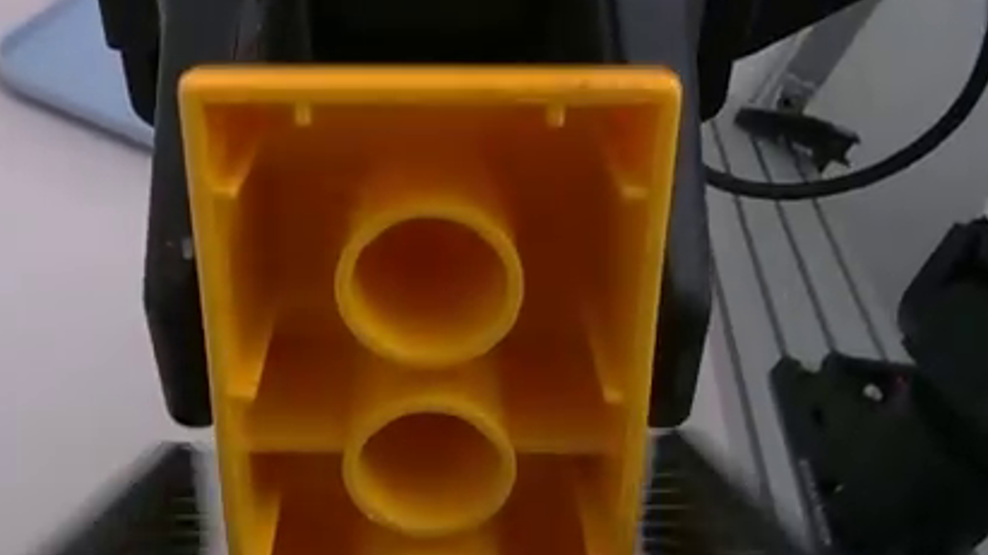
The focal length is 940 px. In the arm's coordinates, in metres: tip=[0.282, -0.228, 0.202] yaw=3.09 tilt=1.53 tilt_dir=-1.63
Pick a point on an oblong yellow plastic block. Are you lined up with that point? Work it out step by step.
Oblong yellow plastic block: pixel (431, 243)
Going straight down, the gripper lands at: (426, 486)
Offset right in the image ~ -0.011 m
Offset up in the image ~ -0.003 m
Image right, in the arm's axes = (cos(yaw), sin(yaw)) = (cos(3.09), sin(3.09)) = (-0.999, 0.052)
Image up, in the arm's axes = (-sin(yaw), cos(yaw)) = (-0.052, -0.999)
Move = offset right * image right + offset up * image up = -0.011 * (-0.999, 0.052) + (-0.003) * (-0.052, -0.999) = (0.011, 0.002) m
New position = tip + move = (0.282, -0.228) + (0.011, 0.002) = (0.293, -0.226) m
Distance to move = sqrt(0.011**2 + 0.002**2) = 0.011 m
Lined up (within 0.02 m)? 0.011 < 0.02, so yes
